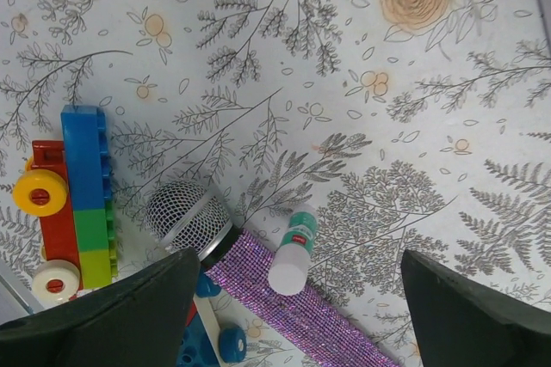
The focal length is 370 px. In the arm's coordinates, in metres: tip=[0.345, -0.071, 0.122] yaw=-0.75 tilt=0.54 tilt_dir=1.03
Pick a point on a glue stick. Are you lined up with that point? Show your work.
Glue stick: at (291, 262)
Where the gripper would land: (319, 183)
Error right in the image ~ -0.008 m
Error up in the image ~ -0.021 m
Image right, in the arm's axes = (cos(yaw), sin(yaw)) = (cos(-0.75), sin(-0.75)) = (0.732, -0.682)
Image up, in the arm's axes = (-sin(yaw), cos(yaw)) = (0.682, 0.732)
Move = error right * image right + error up * image up = -0.008 * (0.732, -0.682) + (-0.021) * (0.682, 0.732) = (-0.020, -0.010) m
Goal = tip + move = (0.345, -0.071) + (-0.020, -0.010) = (0.325, -0.081) m
Distance to move = sqrt((-0.020)**2 + (-0.010)**2) = 0.022 m
Lined up (within 0.02 m)? 0.022 >= 0.02, so no
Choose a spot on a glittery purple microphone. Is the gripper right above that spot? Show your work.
Glittery purple microphone: at (187, 217)
Where the gripper would land: (319, 183)
Error right in the image ~ -0.077 m
Error up in the image ~ -0.011 m
Image right, in the arm's axes = (cos(yaw), sin(yaw)) = (cos(-0.75), sin(-0.75)) = (0.732, -0.682)
Image up, in the arm's axes = (-sin(yaw), cos(yaw)) = (0.682, 0.732)
Move = error right * image right + error up * image up = -0.077 * (0.732, -0.682) + (-0.011) * (0.682, 0.732) = (-0.064, 0.044) m
Goal = tip + move = (0.345, -0.071) + (-0.064, 0.044) = (0.281, -0.027) m
Distance to move = sqrt((-0.064)**2 + 0.044**2) = 0.078 m
Lined up (within 0.02 m)? 0.078 >= 0.02, so no
